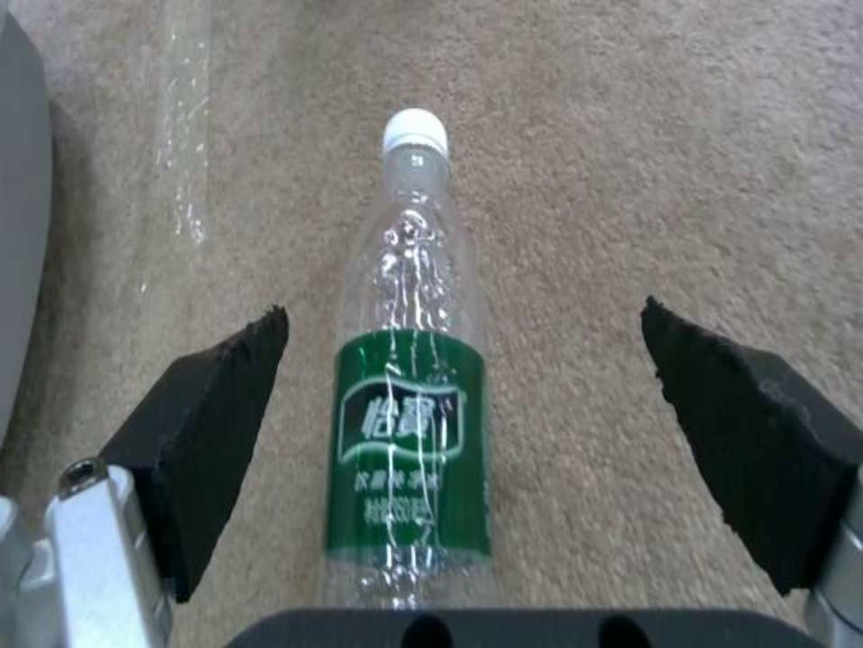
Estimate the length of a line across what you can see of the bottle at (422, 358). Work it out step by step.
True size ~ 5.4 cm
Opposite edges: (335, 361), (482, 356)
Size in the image = sqrt((482 - 335)**2 + (361 - 356)**2) = 147 px
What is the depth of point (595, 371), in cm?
19.5
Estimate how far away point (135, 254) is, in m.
0.27
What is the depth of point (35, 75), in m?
0.29
